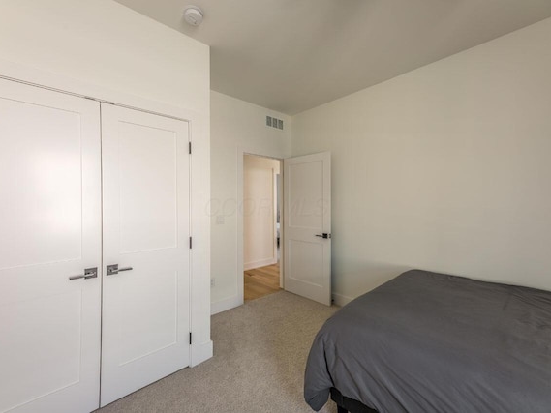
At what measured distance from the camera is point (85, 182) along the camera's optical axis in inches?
61.4

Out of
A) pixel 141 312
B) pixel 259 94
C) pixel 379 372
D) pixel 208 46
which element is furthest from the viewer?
pixel 259 94

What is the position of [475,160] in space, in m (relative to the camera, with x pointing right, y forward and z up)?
(1.88, 2.37, 0.44)

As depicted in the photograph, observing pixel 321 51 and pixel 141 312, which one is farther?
pixel 321 51

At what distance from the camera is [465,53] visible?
239 cm

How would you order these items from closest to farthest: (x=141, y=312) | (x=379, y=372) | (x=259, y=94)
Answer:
(x=379, y=372), (x=141, y=312), (x=259, y=94)

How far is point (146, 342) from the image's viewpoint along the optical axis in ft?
6.02

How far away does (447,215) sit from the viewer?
2528mm

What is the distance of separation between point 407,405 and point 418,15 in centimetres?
258

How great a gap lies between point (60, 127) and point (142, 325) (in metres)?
1.49

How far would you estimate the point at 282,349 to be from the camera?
7.75 ft

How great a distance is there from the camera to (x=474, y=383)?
41.7 inches

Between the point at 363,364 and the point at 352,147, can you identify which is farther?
the point at 352,147

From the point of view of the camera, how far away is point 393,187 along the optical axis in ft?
9.60

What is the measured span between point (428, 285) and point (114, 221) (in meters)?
2.53

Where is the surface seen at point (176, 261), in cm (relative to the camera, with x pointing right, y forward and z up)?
(-83, 199, -46)

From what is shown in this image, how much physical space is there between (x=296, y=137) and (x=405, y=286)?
2.74m

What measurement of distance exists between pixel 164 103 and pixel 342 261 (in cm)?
285

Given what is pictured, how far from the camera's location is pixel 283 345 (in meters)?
2.43

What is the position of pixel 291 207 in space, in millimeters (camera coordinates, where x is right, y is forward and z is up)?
(252, 3896, -15)

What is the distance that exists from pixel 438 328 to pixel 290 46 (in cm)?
244

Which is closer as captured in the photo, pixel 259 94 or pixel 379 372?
pixel 379 372

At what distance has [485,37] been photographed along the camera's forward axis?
2.21m
